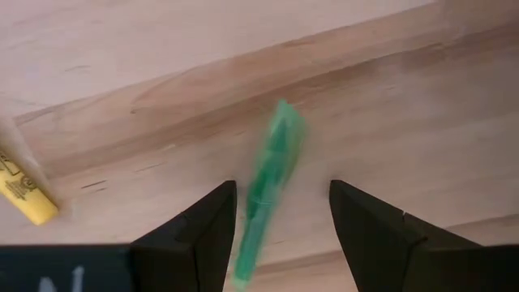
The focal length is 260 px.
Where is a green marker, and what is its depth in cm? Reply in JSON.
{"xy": [268, 186], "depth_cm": 11.1}
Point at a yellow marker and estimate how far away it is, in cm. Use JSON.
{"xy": [24, 191], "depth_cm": 10.6}
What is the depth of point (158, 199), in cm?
11.4
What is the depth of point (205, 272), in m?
0.067
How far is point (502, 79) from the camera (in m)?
0.096
